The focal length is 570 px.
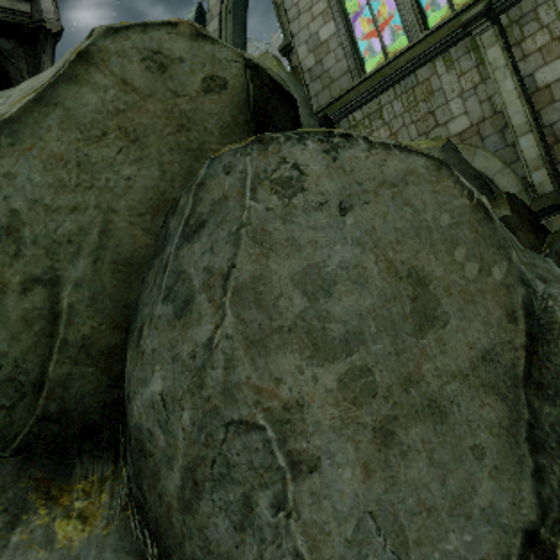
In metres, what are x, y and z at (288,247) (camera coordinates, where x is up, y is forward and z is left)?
(0.12, 2.04, -0.04)

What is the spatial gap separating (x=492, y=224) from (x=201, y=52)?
1559mm

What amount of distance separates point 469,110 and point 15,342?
12101mm

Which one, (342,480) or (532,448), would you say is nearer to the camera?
(342,480)

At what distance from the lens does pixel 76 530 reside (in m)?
2.27

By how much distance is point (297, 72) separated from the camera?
1716 cm

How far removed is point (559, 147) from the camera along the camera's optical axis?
36.4ft

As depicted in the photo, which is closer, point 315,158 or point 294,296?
point 294,296

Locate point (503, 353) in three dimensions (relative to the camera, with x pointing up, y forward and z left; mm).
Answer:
(-261, 2066, -824)

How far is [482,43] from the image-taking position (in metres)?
11.7

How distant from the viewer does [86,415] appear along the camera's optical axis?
2536mm

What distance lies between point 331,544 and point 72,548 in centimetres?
100

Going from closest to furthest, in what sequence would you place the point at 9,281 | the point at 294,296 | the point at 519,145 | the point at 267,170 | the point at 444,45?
the point at 294,296
the point at 267,170
the point at 9,281
the point at 519,145
the point at 444,45

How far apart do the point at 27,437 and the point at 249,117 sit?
1659mm

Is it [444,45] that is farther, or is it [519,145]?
[444,45]

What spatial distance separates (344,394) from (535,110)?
37.6ft

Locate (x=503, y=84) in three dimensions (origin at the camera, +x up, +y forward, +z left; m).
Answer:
(4.17, 11.47, -4.79)

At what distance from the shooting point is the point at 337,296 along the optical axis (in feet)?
6.60

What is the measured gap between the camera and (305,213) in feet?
6.83

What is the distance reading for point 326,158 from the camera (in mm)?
2162

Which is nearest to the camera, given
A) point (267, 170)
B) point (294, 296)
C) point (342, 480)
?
point (342, 480)

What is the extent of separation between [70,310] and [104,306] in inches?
5.2

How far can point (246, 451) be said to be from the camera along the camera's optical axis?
1918mm
